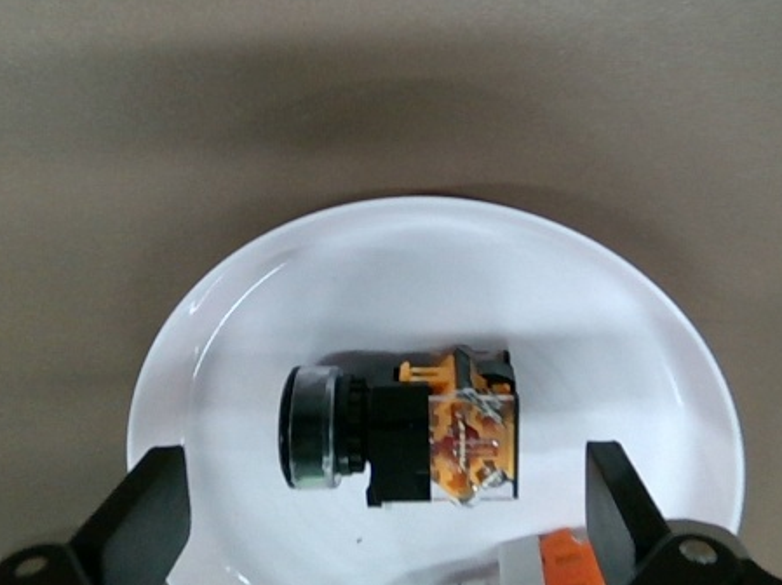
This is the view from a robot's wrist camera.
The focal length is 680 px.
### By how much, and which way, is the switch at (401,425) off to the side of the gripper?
Right by 3 millimeters

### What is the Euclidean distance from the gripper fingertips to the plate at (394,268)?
Roughly 54 millimeters

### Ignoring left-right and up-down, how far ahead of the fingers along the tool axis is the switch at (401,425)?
Roughly 21 millimeters

